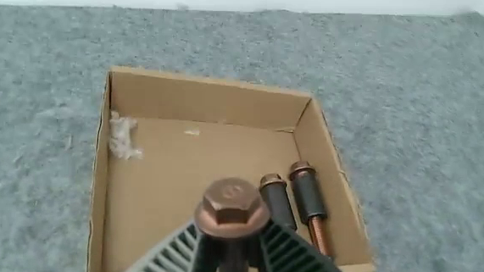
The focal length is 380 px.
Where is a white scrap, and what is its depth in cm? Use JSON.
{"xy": [124, 136], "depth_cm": 26.6}
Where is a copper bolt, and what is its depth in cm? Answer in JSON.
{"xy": [232, 211], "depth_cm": 10.2}
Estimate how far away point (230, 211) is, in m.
0.102
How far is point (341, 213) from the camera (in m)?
0.260
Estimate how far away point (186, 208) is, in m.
0.255
